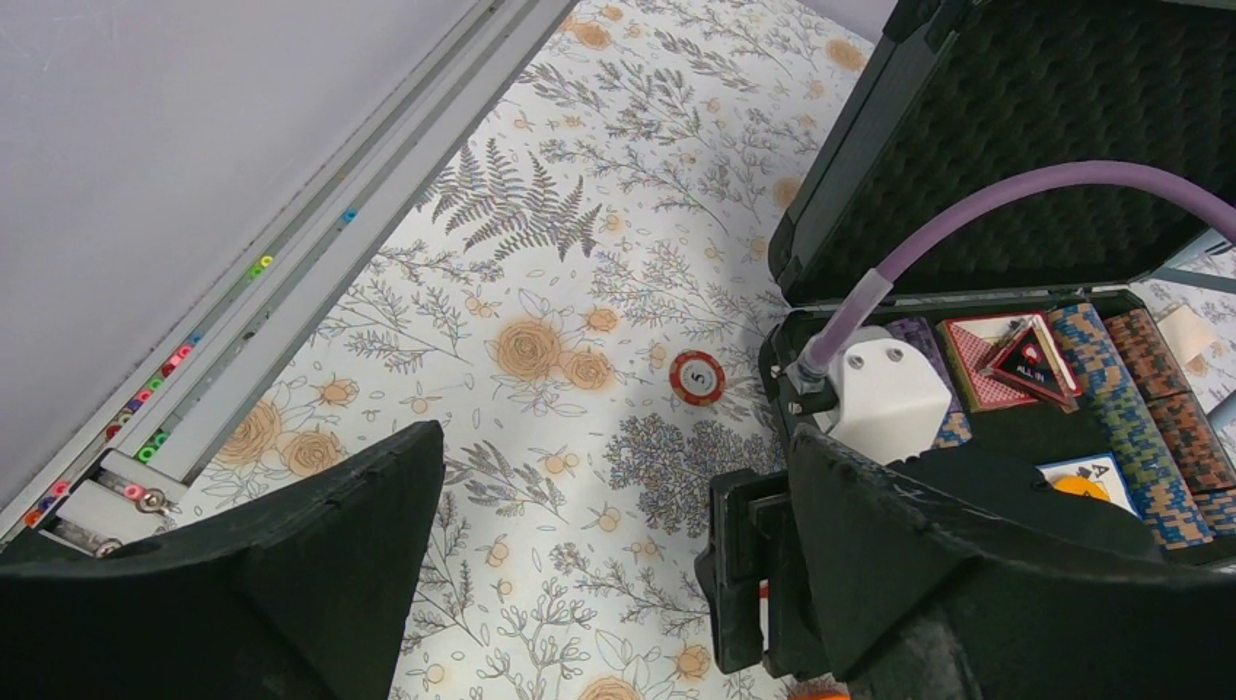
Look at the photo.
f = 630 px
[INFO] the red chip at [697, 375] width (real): 3.9 centimeters.
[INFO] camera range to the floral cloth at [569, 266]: 44.3 centimeters.
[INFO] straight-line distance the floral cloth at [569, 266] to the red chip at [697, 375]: 11.8 centimeters.
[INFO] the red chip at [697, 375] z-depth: 43.1 centimeters.
